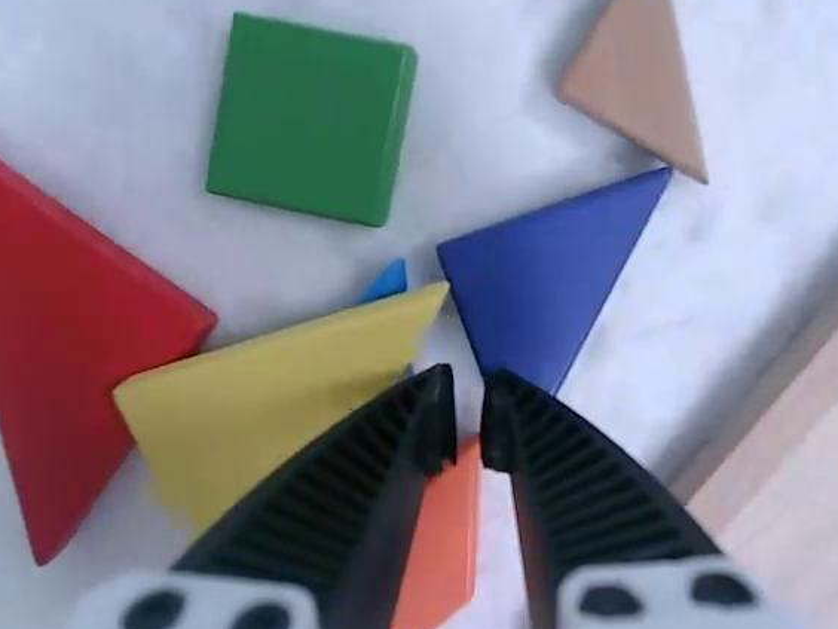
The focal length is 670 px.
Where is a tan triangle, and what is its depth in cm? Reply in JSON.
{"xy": [638, 69], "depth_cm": 12.1}
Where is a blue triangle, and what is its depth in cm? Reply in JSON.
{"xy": [546, 277], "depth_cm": 12.7}
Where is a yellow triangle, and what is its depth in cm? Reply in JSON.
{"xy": [265, 397], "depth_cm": 12.5}
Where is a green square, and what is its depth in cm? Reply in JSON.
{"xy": [311, 116], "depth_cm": 12.4}
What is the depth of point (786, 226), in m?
0.130
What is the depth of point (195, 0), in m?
0.128
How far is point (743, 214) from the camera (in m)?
0.130
